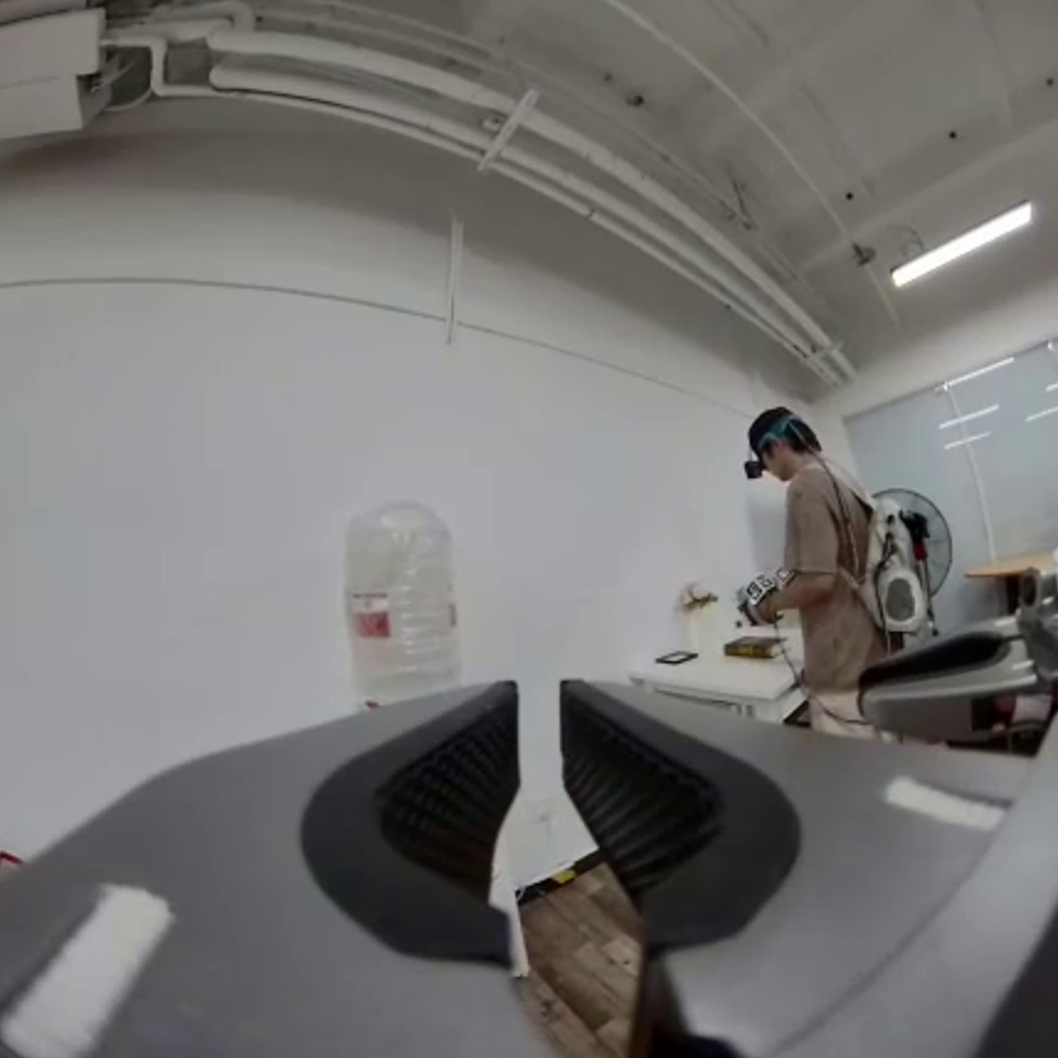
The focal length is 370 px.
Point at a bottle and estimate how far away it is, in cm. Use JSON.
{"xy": [405, 605], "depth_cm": 76.2}
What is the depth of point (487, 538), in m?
1.17
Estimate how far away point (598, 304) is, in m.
1.78
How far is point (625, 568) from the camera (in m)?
1.45
